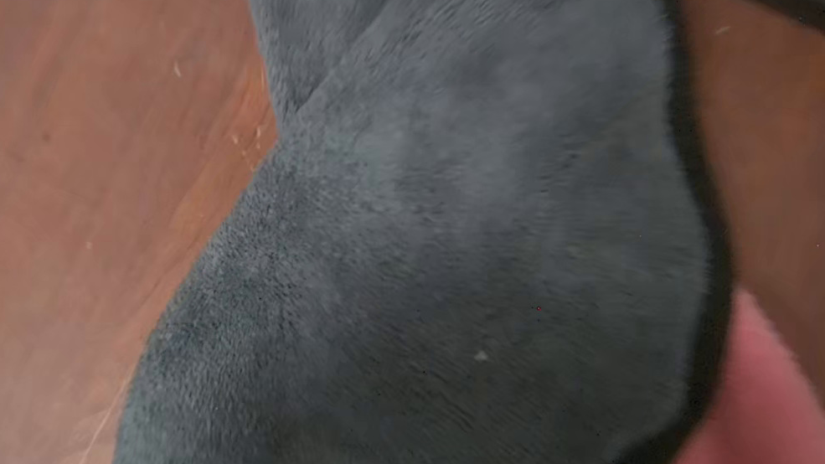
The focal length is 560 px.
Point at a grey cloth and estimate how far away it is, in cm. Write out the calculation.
Location: (434, 348)
Opposite edges: (220, 228), (726, 314)
Apparent span = sqrt((726 - 220)^2 + (314 - 228)^2) = 513 px
True span ≈ 13.1 cm
Distance = focal length * true span / apparent span = 560 * 13.1 / 513 = 14.3 cm
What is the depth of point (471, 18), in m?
0.149
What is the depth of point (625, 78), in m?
0.145
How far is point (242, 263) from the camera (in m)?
0.155
